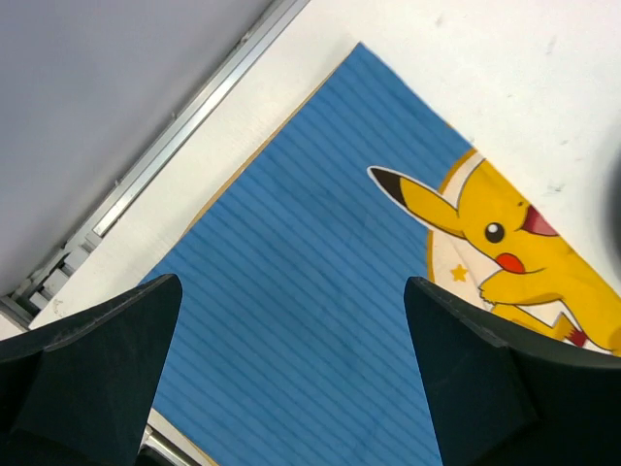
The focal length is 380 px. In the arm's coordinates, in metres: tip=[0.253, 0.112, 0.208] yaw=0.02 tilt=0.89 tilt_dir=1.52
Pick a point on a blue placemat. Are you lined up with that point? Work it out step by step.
Blue placemat: pixel (292, 369)
Where the gripper would land, going straight down: (284, 258)
Offset right in the picture ≈ 0.008 m
Offset up in the picture ≈ -0.101 m
Picture right, in the arm's axes = (cos(yaw), sin(yaw)) = (cos(0.02), sin(0.02)) = (1.000, 0.020)
Picture up, in the arm's axes = (-sin(yaw), cos(yaw)) = (-0.020, 1.000)
Move = offset right × picture right + offset up × picture up = 0.008 × (1.000, 0.020) + (-0.101) × (-0.020, 1.000) = (0.010, -0.101) m
New position = tip + move = (0.253, 0.112) + (0.010, -0.101) = (0.263, 0.011) m
Distance to move = √(0.010² + (-0.101)²) = 0.101 m
Lined up (within 0.02 m)? 0.101 ≥ 0.02, so no
